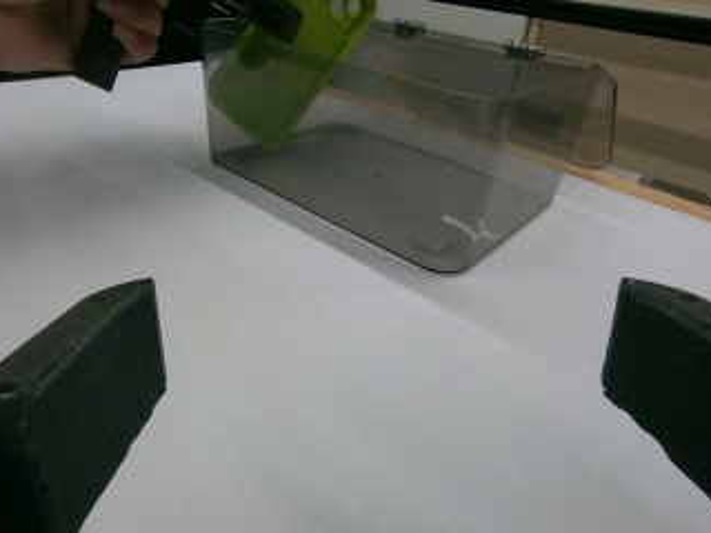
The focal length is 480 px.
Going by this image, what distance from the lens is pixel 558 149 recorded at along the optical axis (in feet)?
1.039

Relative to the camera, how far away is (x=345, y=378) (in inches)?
7.94

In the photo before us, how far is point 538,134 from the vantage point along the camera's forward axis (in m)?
0.271

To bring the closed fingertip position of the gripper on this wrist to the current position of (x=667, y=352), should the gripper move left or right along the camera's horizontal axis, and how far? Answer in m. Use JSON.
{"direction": "right", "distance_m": 0.047}

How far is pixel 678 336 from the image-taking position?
8.0 centimetres

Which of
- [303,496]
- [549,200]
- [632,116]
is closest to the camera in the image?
[303,496]

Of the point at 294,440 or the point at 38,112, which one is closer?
the point at 294,440

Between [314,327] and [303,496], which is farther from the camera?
[314,327]

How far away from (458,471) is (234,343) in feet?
0.348

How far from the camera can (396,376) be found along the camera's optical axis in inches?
8.09

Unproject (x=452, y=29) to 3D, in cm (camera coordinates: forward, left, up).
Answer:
(147.4, -29.4, 72.2)

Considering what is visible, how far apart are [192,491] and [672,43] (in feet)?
4.754

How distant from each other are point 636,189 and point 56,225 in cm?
43.6

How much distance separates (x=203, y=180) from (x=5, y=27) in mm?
139

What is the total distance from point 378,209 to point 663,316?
20.1cm

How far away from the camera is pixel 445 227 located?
257mm

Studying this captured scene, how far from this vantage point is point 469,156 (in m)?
0.236

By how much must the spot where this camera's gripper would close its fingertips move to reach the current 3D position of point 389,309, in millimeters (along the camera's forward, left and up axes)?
(130, -12, -15)

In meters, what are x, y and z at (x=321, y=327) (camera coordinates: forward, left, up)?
(0.226, 0.016, -0.029)

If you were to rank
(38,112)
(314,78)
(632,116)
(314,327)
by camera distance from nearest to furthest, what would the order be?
(314,327) < (314,78) < (38,112) < (632,116)

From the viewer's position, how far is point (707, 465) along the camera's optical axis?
7.6cm

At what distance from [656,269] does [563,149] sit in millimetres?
95

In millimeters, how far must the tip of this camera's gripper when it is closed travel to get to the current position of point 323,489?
83

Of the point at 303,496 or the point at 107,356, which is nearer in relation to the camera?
the point at 107,356

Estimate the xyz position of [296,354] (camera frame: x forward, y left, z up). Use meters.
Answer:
(0.210, 0.026, -0.038)

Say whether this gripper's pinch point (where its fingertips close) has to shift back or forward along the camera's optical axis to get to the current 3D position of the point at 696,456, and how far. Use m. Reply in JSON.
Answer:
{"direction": "back", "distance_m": 0.034}

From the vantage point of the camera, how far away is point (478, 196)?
0.248 m
